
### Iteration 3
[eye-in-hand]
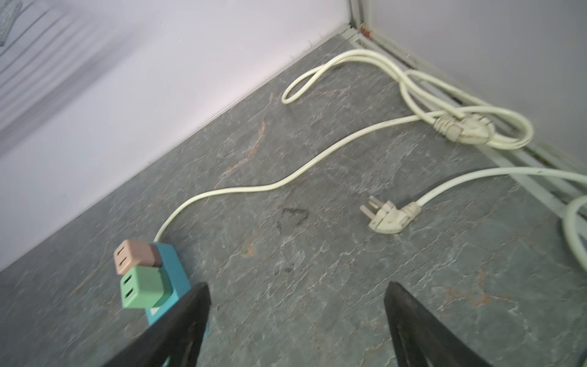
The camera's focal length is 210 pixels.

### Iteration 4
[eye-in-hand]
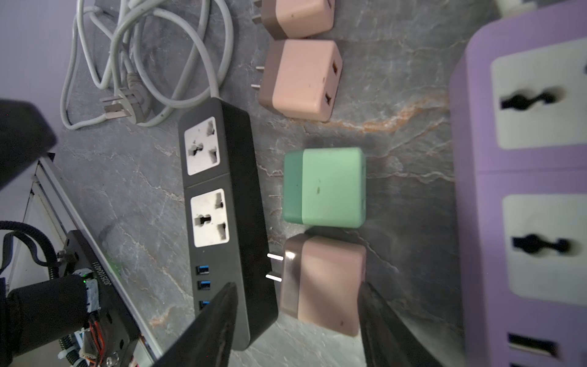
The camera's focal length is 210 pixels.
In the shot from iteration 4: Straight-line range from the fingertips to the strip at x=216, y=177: 8.9 cm.
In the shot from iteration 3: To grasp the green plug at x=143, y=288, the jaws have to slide left.
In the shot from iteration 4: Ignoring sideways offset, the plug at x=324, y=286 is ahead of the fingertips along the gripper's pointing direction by 1.1 cm.
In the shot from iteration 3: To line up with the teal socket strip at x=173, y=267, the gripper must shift left.
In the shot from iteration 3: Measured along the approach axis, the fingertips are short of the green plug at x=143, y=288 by 10.1 cm.
